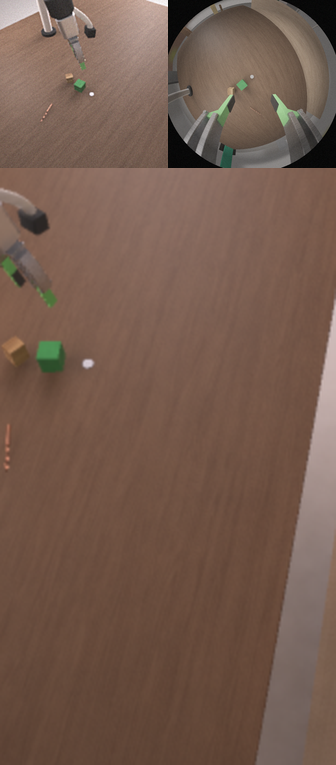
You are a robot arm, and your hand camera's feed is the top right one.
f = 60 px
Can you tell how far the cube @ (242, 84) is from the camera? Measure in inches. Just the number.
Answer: 9.2
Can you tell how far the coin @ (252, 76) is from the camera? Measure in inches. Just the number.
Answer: 10.5
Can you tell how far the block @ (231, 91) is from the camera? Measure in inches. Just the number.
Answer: 9.2
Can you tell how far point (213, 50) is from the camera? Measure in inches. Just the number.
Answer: 9.2
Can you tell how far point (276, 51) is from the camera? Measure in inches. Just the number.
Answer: 10.2
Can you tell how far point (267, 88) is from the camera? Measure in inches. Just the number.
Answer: 11.1
